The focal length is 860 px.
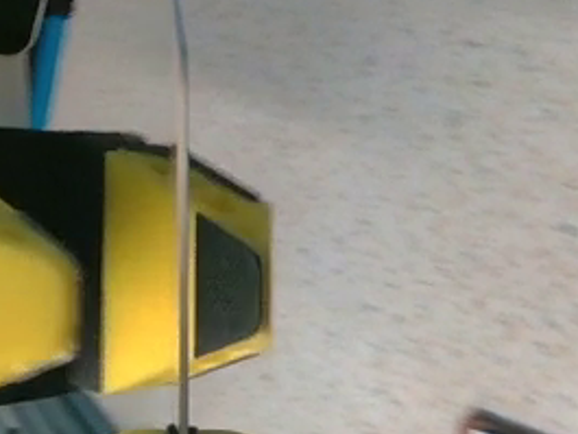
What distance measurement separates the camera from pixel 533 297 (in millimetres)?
350

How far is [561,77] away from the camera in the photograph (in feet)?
1.121

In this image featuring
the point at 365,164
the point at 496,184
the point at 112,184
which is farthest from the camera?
the point at 365,164

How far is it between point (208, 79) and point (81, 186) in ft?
1.137

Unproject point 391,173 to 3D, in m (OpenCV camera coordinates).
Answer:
(0.047, -0.021, 0.411)

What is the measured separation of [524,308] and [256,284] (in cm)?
21.2

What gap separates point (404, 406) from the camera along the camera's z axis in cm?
40.0

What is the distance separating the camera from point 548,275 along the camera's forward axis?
0.344 meters

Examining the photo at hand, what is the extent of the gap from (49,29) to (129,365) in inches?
25.20

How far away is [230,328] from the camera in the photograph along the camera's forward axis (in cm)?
16.7

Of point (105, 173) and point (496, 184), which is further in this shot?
point (496, 184)

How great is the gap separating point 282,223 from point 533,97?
0.548ft

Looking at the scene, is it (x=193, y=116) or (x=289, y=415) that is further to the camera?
(x=193, y=116)

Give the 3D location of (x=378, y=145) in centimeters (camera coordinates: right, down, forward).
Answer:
(4.2, -3.5, 41.9)

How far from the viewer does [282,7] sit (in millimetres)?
483

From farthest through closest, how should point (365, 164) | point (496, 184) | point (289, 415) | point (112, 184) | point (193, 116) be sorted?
point (193, 116), point (289, 415), point (365, 164), point (496, 184), point (112, 184)

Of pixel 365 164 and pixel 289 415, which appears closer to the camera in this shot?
pixel 365 164

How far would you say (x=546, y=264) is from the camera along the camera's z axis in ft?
1.132

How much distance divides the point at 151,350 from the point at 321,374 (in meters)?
0.264

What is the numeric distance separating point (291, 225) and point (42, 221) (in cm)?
26.9

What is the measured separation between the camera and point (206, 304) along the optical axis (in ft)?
0.553

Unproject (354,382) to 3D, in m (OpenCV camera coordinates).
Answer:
(0.030, 0.079, 0.427)

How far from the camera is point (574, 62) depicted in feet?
1.108
